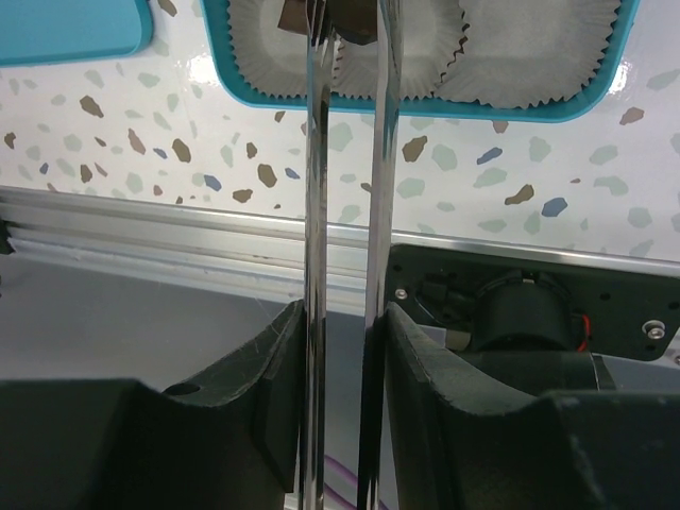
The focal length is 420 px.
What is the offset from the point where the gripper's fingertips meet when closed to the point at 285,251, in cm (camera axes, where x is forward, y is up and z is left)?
(19.6, 2.6, 5.1)

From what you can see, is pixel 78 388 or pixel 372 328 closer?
pixel 78 388

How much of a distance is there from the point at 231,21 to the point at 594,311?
291mm

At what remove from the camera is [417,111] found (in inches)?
8.14

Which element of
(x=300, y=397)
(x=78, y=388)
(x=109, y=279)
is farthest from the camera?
(x=109, y=279)

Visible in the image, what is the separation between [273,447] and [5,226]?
502mm

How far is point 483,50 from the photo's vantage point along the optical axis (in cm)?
21.9

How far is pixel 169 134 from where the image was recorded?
312 mm

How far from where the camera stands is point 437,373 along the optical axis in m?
0.083

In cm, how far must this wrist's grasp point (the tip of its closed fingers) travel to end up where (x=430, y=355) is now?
5.9

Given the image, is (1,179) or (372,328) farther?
(1,179)

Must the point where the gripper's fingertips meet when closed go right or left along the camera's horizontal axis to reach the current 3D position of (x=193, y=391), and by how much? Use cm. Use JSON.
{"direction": "left", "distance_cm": 2.5}

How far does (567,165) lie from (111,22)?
30.1cm

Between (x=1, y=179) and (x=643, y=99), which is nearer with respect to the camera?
(x=643, y=99)

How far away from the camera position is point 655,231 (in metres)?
0.253

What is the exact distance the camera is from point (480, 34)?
0.216 meters

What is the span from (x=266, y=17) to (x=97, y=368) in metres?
0.530

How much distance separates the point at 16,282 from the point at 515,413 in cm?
61.6

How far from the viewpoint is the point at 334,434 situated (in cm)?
45.6

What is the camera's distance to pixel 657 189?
239mm

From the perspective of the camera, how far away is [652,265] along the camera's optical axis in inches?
10.48

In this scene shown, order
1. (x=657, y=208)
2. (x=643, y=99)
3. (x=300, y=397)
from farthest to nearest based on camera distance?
(x=657, y=208)
(x=643, y=99)
(x=300, y=397)

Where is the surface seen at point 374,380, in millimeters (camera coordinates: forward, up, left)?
(123, -35, -8)

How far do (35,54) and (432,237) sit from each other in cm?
31.6

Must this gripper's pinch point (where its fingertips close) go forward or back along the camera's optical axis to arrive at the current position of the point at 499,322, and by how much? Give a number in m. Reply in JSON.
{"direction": "forward", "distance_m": 0.106}

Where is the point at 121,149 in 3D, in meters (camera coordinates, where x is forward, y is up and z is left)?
(0.333, 0.090, 0.182)

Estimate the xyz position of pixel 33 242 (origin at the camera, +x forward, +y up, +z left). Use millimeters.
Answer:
(436, 20, 333)
